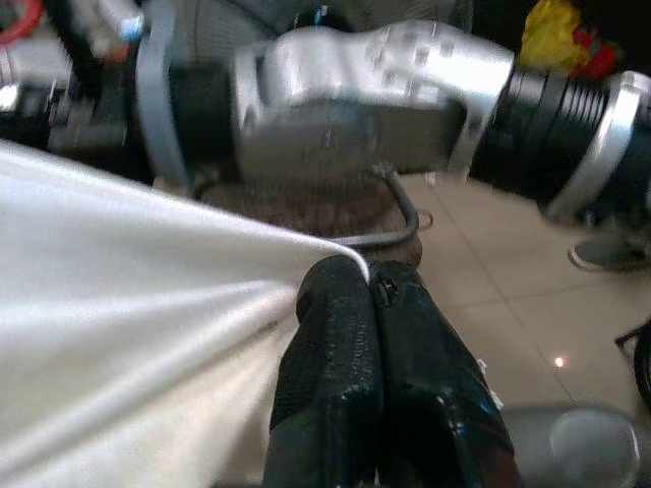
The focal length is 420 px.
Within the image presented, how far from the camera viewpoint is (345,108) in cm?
15.9

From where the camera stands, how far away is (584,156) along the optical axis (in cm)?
16.8

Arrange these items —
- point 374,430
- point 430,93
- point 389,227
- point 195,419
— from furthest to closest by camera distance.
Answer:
point 389,227, point 430,93, point 195,419, point 374,430

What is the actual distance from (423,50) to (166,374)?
14.4cm

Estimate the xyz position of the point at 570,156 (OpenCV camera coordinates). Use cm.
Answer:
(10.0, -3.6, 17.0)

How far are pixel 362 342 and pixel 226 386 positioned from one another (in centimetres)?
4.3

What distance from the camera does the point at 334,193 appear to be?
861mm

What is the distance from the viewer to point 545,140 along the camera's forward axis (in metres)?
0.168

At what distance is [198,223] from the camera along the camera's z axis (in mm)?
95

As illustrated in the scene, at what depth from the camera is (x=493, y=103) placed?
16.2 centimetres

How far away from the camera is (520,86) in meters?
0.165

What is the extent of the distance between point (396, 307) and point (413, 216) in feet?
2.608

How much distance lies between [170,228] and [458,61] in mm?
128

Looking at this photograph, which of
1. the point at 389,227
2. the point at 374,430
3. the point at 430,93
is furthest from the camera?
the point at 389,227

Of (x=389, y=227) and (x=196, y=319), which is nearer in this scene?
(x=196, y=319)

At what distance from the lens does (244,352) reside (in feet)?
0.315

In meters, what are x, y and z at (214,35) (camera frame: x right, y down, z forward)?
(-0.145, -0.265, 0.526)

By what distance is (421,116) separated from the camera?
166mm

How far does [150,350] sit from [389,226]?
765 millimetres

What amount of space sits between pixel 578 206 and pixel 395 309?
0.151 m

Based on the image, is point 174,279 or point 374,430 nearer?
point 374,430

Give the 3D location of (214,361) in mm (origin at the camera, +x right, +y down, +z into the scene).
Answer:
(-26, 27, 93)

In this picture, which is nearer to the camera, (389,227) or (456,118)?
(456,118)
